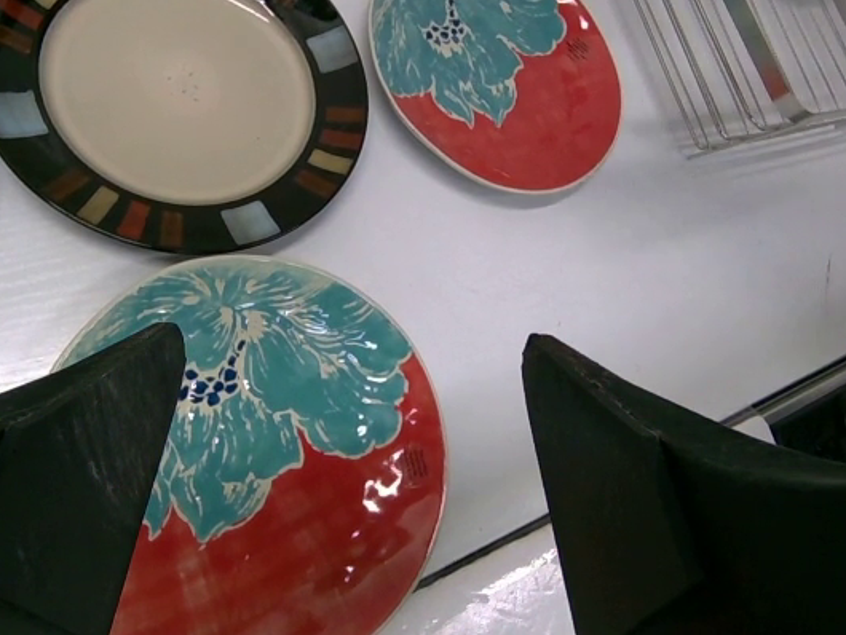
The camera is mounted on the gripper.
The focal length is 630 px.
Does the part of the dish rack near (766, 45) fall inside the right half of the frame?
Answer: yes
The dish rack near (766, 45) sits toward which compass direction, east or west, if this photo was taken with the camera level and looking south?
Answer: west
